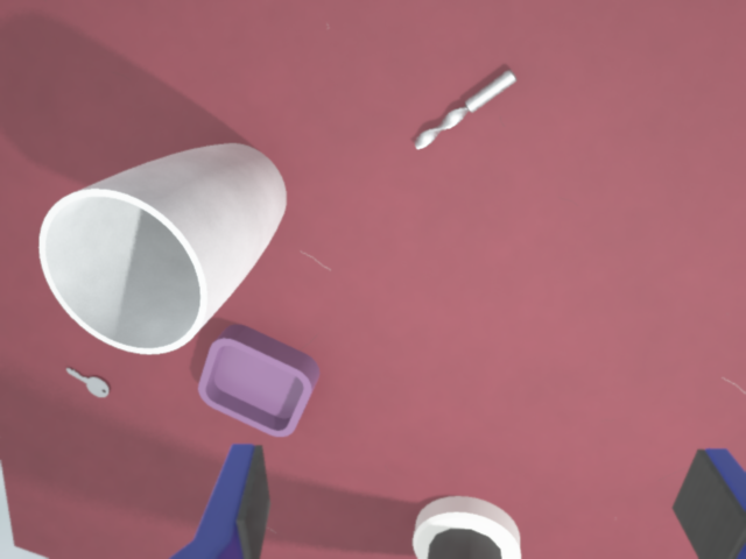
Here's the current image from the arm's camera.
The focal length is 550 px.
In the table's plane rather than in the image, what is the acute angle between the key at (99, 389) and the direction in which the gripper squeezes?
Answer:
38 degrees.
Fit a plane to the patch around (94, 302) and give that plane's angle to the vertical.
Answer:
0 degrees.
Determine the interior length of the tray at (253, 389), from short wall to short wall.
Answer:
7.2 cm.
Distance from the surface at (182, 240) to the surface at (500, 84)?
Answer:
19.1 cm.
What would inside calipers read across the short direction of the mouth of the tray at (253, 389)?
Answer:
6.2 cm.
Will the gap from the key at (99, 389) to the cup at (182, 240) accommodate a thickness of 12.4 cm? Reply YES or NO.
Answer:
YES.
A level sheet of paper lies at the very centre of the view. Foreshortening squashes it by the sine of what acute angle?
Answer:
61 degrees.
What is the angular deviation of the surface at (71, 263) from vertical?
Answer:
0 degrees.
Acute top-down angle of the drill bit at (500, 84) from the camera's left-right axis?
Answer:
38 degrees.
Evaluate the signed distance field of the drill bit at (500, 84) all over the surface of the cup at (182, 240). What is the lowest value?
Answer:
9.1 cm.
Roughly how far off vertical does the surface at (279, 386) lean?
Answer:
90 degrees.
